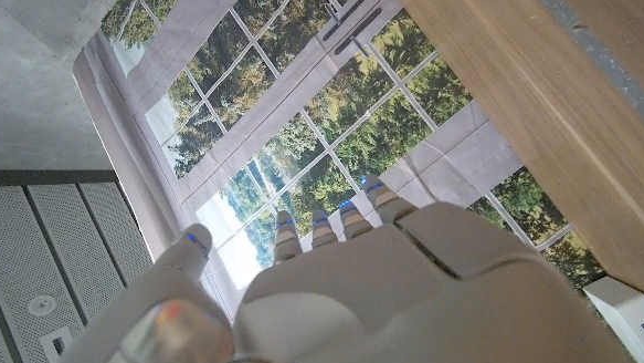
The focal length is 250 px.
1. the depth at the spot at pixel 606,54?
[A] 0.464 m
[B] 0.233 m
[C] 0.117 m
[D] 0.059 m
[B]
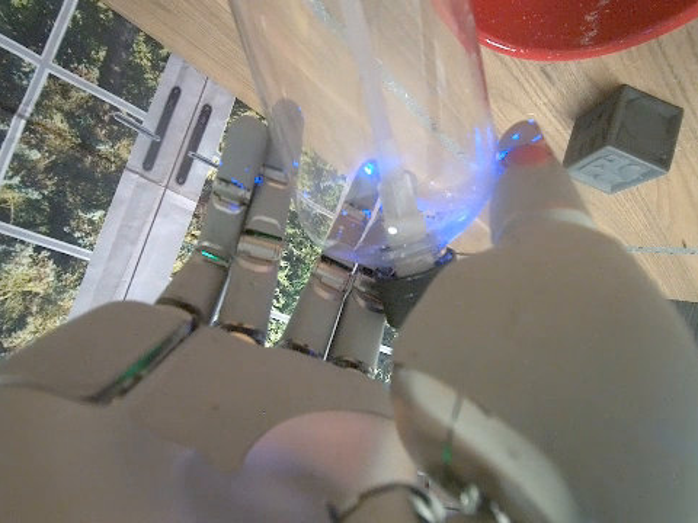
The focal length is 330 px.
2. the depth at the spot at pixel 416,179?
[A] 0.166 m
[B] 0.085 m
[B]
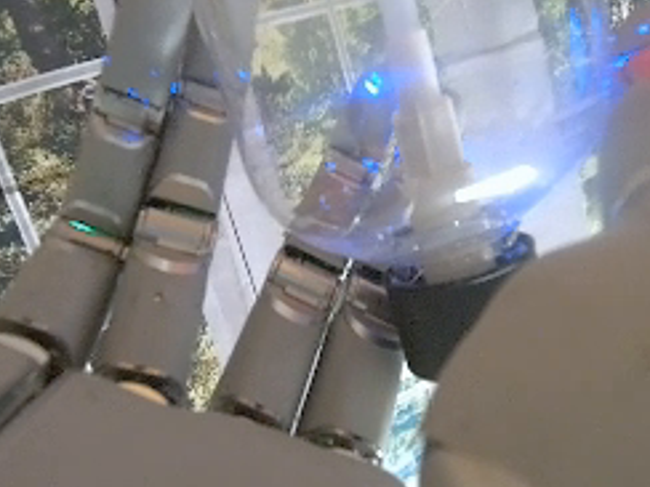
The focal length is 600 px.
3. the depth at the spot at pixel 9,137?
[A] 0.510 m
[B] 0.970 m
[A]
